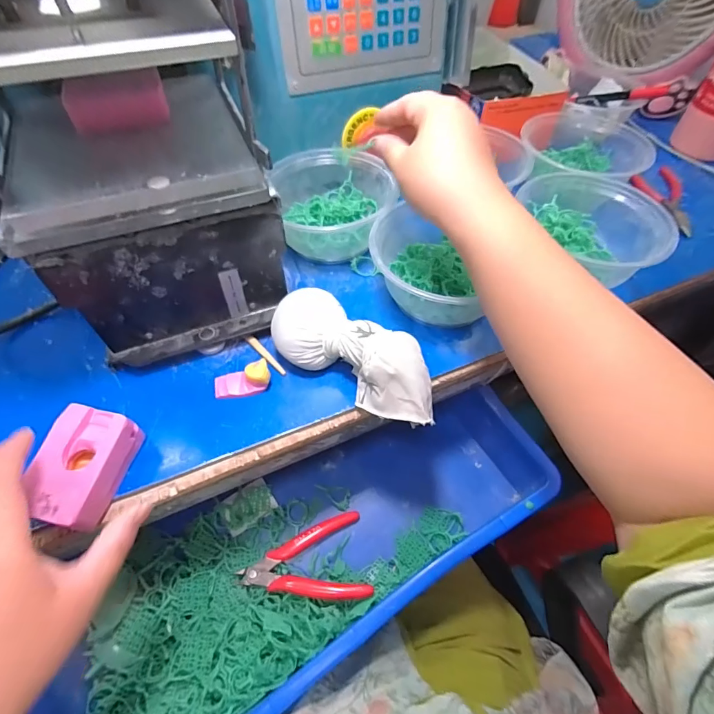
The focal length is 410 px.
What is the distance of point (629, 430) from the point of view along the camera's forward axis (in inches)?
8.39

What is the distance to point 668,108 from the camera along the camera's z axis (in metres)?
0.576

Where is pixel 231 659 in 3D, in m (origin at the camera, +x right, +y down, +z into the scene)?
(-0.101, 0.245, 0.329)

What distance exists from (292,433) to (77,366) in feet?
0.646

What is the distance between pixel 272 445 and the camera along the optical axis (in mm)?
304

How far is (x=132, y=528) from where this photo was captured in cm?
23.3

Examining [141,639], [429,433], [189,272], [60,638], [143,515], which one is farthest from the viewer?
[429,433]

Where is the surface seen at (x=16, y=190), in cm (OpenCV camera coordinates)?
(-18.8, -9.2, 22.5)

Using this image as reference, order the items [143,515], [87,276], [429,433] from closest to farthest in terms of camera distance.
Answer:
[143,515] → [87,276] → [429,433]

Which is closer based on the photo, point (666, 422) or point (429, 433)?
point (666, 422)

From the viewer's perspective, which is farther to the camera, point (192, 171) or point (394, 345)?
point (394, 345)

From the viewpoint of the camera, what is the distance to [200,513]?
0.398 meters

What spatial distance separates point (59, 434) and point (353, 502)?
0.860 feet

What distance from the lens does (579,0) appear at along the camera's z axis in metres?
0.557

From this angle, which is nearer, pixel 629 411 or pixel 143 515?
pixel 629 411

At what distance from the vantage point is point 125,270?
270 millimetres

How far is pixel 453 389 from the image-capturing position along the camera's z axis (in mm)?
371

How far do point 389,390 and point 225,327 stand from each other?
0.152 metres

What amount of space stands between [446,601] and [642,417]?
0.293 metres

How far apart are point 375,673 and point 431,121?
0.415 meters

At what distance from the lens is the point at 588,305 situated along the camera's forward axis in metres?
0.227

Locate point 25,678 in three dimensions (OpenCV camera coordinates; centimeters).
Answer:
(-15.4, 14.9, 18.8)
